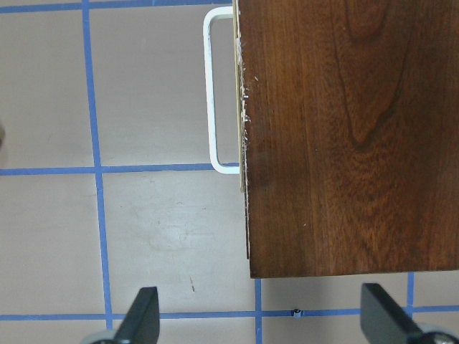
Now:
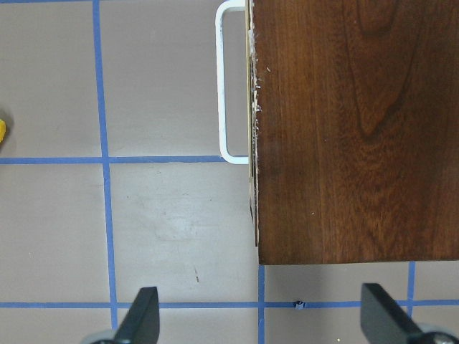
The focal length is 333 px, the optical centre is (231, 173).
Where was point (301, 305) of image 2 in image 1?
[299, 314]
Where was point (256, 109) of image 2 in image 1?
[244, 119]
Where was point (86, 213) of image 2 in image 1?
[79, 224]
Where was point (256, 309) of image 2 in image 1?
[253, 318]
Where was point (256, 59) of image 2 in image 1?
[243, 69]
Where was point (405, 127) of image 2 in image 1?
[398, 135]
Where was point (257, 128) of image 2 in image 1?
[245, 139]
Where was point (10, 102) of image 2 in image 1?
[1, 112]
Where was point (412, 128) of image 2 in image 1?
[404, 136]
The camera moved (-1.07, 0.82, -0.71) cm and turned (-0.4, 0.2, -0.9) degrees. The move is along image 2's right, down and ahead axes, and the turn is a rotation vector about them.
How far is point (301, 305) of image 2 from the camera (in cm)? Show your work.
Same point in image 1: (299, 314)
Lens distortion: small
Corrected for the turn = (299, 314) rotated by (0.4, -0.2, 0.9) degrees = (295, 312)
Parallax in y = 312 - 305 = 7 px, too small to triangulate
Estimated depth: about 53.7 cm
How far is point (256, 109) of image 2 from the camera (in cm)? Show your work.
Same point in image 1: (244, 119)
Lens distortion: small
Corrected for the turn = (244, 119) rotated by (0.4, -0.2, 0.9) degrees = (244, 117)
Parallax in x = 244 - 256 = -12 px
Pixels from centre = 244 - 231 = 13 px
Depth = (focal length * move right - pixels from centre * move ahead) / parallax = (333 * (-1.07) - 13 * (-0.71)) / (-12) = (-356.31 - (-9.23)) / (-12) = -347.08 / (-12) = 28.9 cm
